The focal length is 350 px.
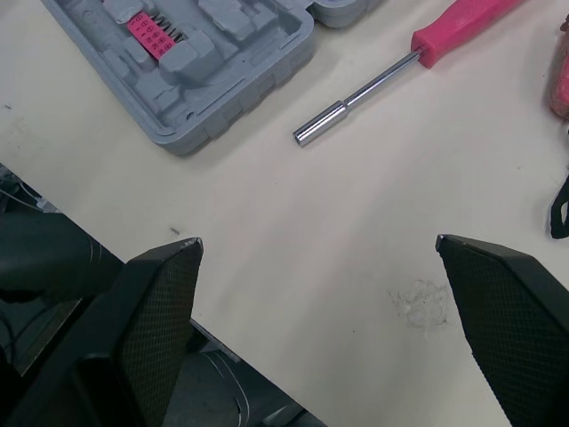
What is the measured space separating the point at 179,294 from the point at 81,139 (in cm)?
19.5

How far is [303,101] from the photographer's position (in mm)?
227

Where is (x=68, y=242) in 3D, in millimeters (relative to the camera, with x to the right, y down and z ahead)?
(-235, 30, 372)

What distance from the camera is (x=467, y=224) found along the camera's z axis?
181mm

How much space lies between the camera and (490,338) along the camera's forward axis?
0.253 feet

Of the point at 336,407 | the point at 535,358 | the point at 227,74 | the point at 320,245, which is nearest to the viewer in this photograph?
the point at 535,358

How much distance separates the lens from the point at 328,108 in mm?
217

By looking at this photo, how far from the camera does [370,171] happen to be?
20.2 centimetres

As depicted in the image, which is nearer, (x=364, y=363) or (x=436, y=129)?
(x=364, y=363)

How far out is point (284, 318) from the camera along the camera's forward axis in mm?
183

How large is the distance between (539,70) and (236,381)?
330 mm

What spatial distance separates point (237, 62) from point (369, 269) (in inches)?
6.22

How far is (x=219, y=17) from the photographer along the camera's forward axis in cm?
22.6

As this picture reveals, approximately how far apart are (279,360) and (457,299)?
0.108m

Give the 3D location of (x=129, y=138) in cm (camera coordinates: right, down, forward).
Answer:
(-10.2, -4.9, 22.4)

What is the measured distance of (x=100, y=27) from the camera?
0.267 m

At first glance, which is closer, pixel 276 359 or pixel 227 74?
pixel 276 359

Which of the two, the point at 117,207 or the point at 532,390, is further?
the point at 117,207

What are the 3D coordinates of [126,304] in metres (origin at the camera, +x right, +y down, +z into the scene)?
(-0.029, 0.016, 0.062)

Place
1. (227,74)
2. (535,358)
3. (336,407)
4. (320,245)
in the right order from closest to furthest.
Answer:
(535,358) < (336,407) < (320,245) < (227,74)

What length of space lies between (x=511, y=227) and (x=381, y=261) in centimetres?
6.9

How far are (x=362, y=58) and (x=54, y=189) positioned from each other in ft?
0.704

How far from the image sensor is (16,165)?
0.227 meters
